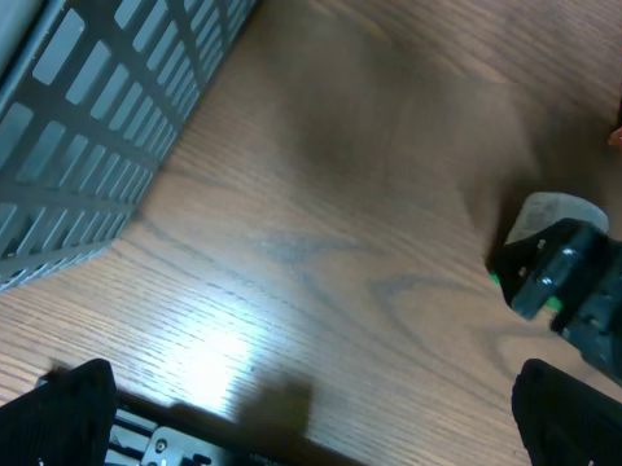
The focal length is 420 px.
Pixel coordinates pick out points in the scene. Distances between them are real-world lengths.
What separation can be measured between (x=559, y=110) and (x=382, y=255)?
0.724ft

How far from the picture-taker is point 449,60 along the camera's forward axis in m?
0.393

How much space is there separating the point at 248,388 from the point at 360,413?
104mm

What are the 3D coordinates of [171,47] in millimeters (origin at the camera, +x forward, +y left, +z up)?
(224, 74, 99)

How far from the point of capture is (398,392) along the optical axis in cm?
38.3

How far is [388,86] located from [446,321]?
0.735 feet

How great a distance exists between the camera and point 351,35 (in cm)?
38.6

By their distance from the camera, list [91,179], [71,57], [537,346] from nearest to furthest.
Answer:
[71,57], [91,179], [537,346]

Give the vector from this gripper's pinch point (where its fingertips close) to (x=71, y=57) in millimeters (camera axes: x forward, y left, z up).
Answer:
(55, 85, 97)

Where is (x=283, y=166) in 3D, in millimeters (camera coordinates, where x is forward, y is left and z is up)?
(380, 25, 60)

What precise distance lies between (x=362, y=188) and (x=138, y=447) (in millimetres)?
292

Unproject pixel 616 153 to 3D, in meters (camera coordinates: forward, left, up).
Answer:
(0.402, -0.295, 0.077)

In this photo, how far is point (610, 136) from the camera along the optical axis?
0.396 m

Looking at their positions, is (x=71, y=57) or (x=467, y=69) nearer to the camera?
(x=71, y=57)

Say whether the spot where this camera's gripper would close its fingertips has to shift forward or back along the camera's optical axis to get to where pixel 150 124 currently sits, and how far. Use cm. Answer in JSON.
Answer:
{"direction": "forward", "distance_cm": 16.2}

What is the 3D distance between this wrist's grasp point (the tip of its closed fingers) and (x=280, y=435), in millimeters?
318

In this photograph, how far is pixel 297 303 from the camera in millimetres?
379

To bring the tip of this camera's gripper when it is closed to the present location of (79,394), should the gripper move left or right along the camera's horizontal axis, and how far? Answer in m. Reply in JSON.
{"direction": "left", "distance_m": 0.045}

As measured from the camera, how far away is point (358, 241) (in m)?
0.383

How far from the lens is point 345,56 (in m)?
0.385

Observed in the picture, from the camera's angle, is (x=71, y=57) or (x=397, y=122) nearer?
(x=71, y=57)

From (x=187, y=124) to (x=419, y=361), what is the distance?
0.300 meters

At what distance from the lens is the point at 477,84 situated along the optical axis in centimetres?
39.4

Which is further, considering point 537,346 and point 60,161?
point 537,346

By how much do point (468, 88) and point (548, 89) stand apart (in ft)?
0.262

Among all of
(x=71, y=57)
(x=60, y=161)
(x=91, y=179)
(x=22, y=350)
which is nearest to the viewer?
(x=71, y=57)

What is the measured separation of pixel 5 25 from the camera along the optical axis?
3.90 inches
